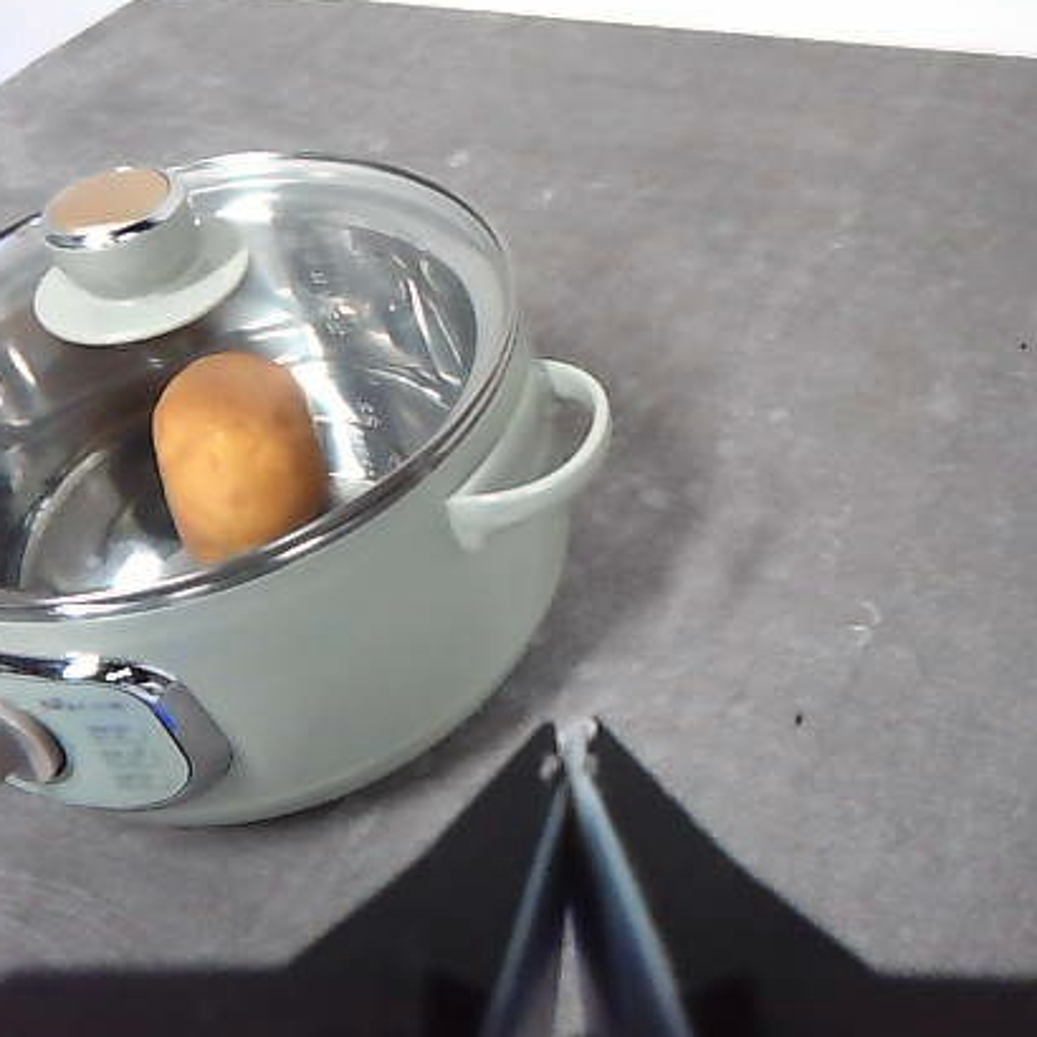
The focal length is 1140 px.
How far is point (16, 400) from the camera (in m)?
0.443
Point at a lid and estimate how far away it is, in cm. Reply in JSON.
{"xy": [175, 380], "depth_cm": 42.6}
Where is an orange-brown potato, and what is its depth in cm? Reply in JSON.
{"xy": [239, 451], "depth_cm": 40.7}
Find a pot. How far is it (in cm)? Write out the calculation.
Location: (325, 658)
Endpoints: (47, 206), (403, 765)
Size in pixels = √((403 - 47)² + (765 - 206)²) = 663 px
True size ≈ 21.3 cm
Depth = focal length × true size / size in pixels = 1140 × 21.3 / 663 = 36.6 cm
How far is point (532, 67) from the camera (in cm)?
81.4
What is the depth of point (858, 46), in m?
0.771
